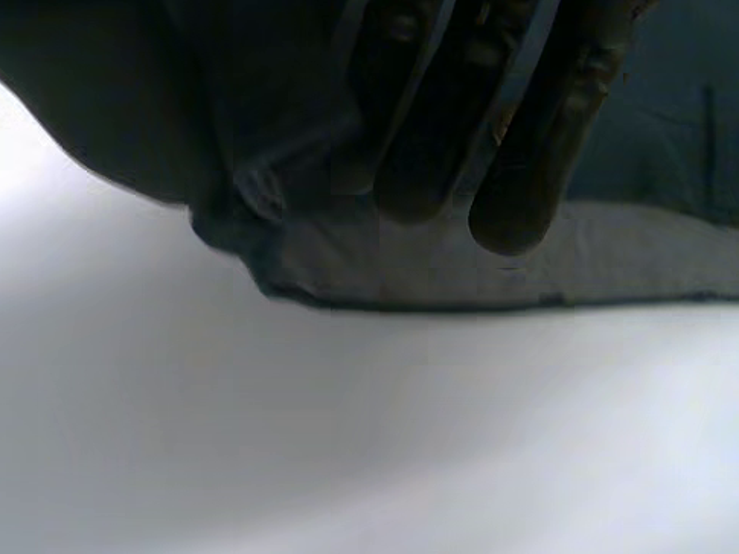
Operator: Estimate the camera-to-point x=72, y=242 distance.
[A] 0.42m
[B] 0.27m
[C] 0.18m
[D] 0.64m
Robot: B
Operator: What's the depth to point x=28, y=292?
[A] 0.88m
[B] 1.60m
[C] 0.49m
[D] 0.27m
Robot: D
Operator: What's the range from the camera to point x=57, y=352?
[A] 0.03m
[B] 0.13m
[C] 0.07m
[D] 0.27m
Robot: D
